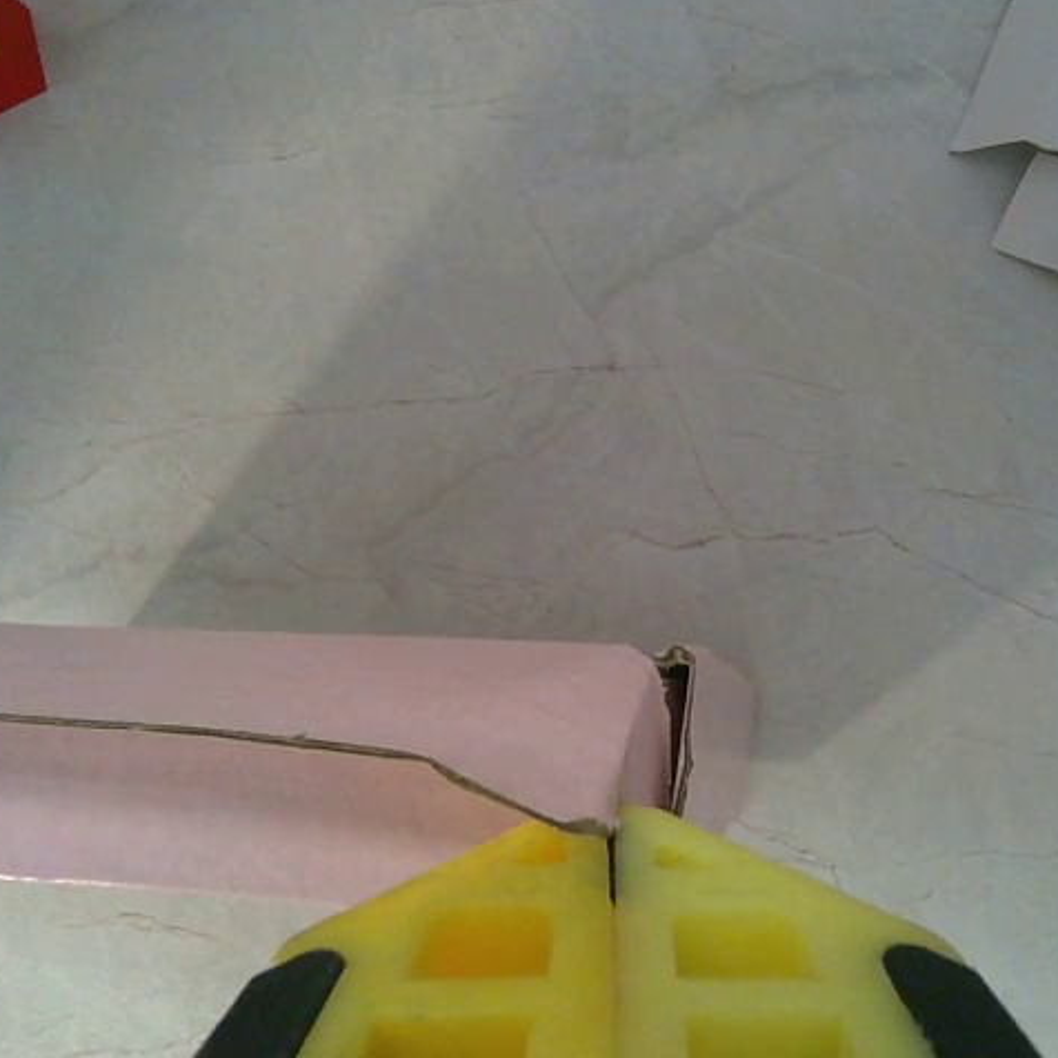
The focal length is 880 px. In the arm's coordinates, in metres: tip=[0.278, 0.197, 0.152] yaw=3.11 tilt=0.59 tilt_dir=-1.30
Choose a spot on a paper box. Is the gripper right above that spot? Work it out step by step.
Paper box: pixel (263, 763)
Going straight down, the gripper lands at: (717, 714)
Offset right in the picture ≈ -0.045 m
Offset up in the picture ≈ 0.008 m, after correcting for the viewing angle (in raw pixels, the point is below the landing spot)
Picture right, in the arm's axes = (cos(yaw), sin(yaw)) = (cos(3.11), sin(3.11)) = (-1.000, 0.032)
Picture up, in the arm's axes = (-sin(yaw), cos(yaw)) = (-0.032, -1.000)
Move = offset right × picture right + offset up × picture up = -0.045 × (-1.000, 0.032) + 0.008 × (-0.032, -1.000) = (0.045, -0.009) m
Goal = tip + move = (0.278, 0.197) + (0.045, -0.009) = (0.323, 0.188) m
Distance to move = √(0.045² + (-0.009)²) = 0.046 m
Lined up (within 0.02 m)? 0.046 ≥ 0.02, so no
